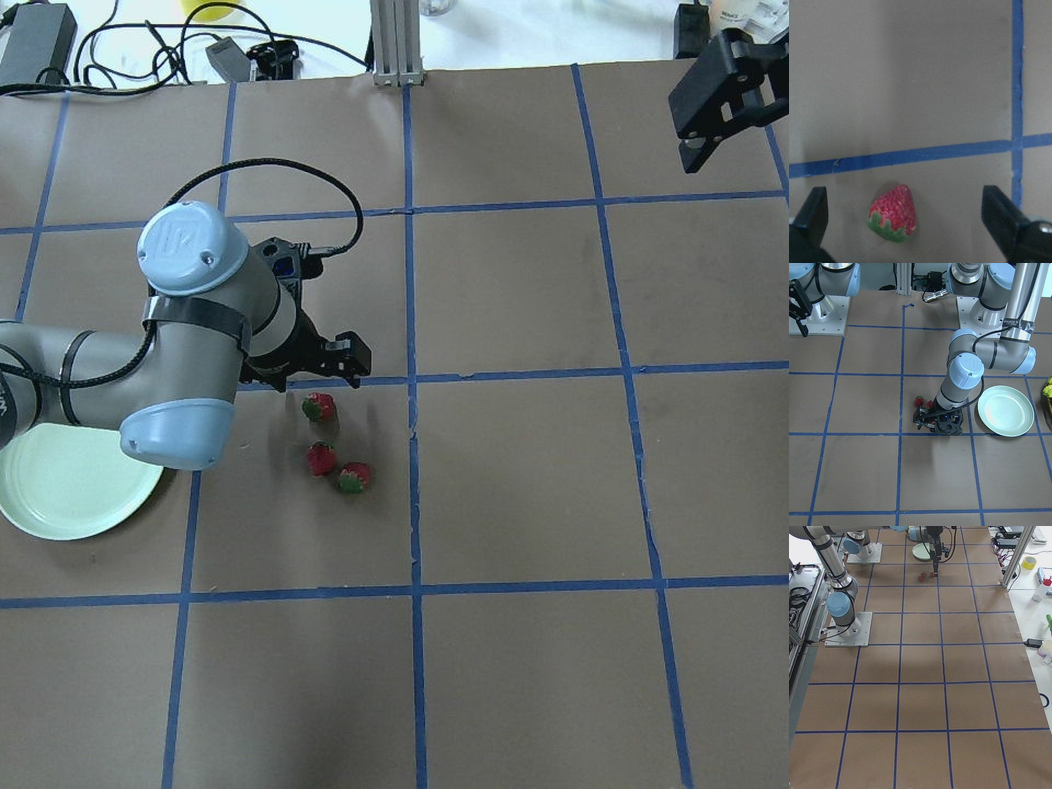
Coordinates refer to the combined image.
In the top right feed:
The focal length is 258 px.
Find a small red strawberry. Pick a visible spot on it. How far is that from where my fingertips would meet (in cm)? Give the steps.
Where the fingertips would meet: at (904, 194), depth: about 15.9 cm
Small red strawberry: at (893, 212), depth: about 16.1 cm
Forward = object depth - fingertip depth = 16.1 - 15.9 = 0.2 cm
Right of the fingertips: about -0.7 cm
Down from the fingertips: about 1.2 cm
Straight-line distance = sqrt(forward^2 + right^2 + down^2) = sqrt(0.2^2 + (-0.7)^2 + 1.2^2) = 1.4 cm
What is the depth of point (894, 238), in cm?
16.4
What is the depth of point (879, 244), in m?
0.191
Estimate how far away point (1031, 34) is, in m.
0.191
